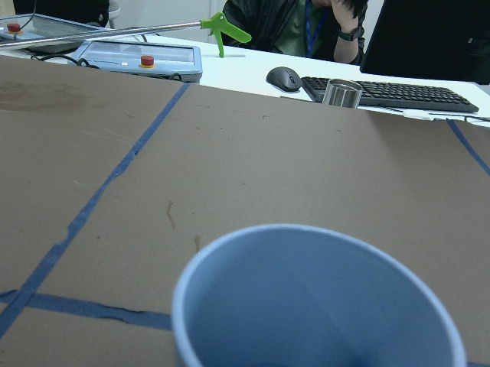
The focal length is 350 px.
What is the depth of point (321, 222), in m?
0.302
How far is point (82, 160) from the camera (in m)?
0.336
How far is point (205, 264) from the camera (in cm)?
15.4
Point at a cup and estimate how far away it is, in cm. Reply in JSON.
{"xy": [342, 93], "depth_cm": 56.0}
